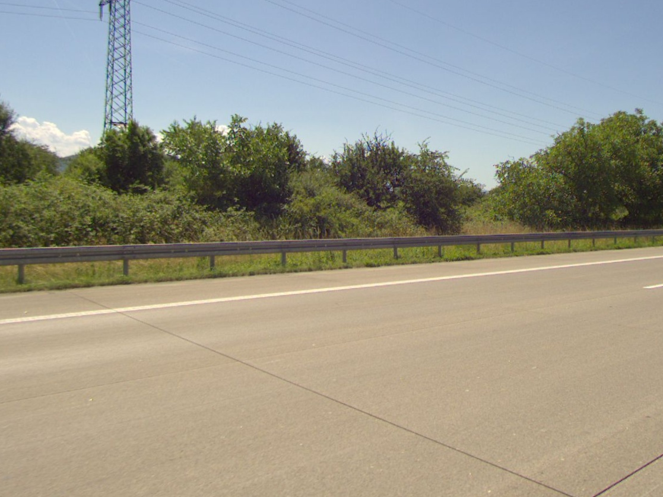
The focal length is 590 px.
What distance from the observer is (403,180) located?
115 feet

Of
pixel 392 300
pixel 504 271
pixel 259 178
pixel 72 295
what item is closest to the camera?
pixel 392 300

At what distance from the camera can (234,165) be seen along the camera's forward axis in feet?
86.2

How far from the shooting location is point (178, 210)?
75.9 ft

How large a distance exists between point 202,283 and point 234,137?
16205 mm

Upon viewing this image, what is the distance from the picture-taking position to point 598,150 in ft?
136

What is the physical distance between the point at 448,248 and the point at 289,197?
7397mm

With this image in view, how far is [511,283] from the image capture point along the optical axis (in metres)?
12.0

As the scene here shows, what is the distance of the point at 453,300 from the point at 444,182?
22.7 metres

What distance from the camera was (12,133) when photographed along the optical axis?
30.8 m

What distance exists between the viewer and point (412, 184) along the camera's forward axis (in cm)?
3211

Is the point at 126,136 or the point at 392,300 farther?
the point at 126,136

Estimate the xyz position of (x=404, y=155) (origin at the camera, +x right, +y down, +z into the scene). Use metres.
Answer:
(4.37, -5.34, 34.64)

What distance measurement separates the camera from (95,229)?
796 inches

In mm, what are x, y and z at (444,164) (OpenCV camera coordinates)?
(6382, -4559, 32743)

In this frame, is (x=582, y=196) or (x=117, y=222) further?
(x=582, y=196)

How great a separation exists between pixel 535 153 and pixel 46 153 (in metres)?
33.7

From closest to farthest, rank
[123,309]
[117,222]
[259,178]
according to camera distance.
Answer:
1. [123,309]
2. [117,222]
3. [259,178]

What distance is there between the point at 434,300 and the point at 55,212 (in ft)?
50.0

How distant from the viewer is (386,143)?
35409 millimetres

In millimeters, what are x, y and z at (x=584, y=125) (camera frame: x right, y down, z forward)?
(16979, -7933, 38407)

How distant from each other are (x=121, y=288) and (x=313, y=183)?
1595 cm

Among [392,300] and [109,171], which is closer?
[392,300]
